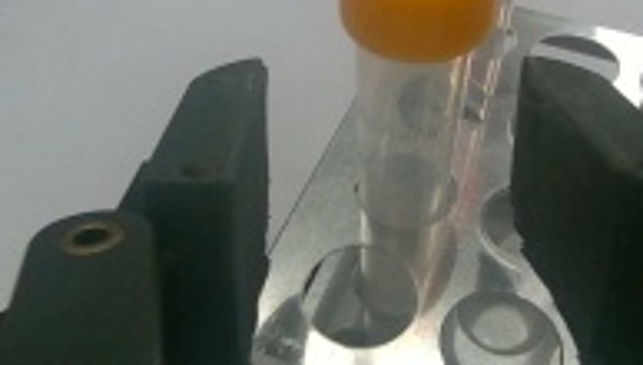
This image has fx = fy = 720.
Operator: Taking depth into account, what's the distance between the spot at pixel 346,210 and the spot at pixel 197,230? No need to be exact. Spell it out.
Robot: fifty-five millimetres
Operator: Am I right that the spot at pixel 376,257 is closer to the camera than the spot at pixel 187,160, or not? Write 1 for yes and 0 for no.
Robot: 0
Operator: Checking: how far is the spot at pixel 346,210 from my camera right now? No need to be exact. Spell it out.
Robot: one hundred thirty millimetres
